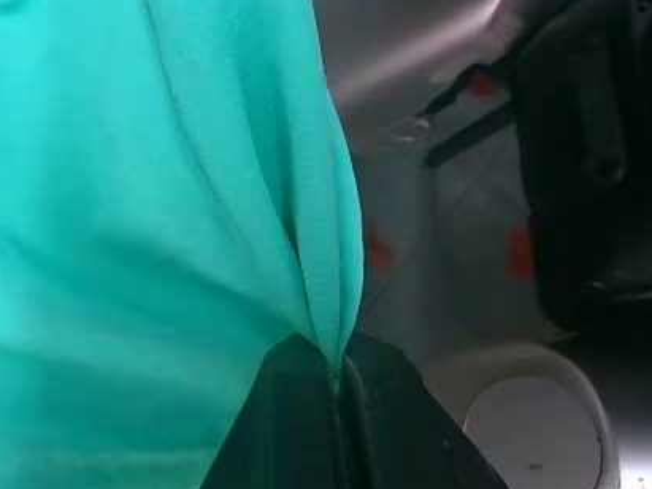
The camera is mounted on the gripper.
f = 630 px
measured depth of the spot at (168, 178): 10 cm
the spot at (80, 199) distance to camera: 11 cm
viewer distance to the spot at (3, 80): 11 cm
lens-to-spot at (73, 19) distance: 11 cm
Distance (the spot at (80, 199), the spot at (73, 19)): 3 cm
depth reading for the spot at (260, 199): 9 cm
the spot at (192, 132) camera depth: 10 cm
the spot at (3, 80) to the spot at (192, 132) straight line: 4 cm
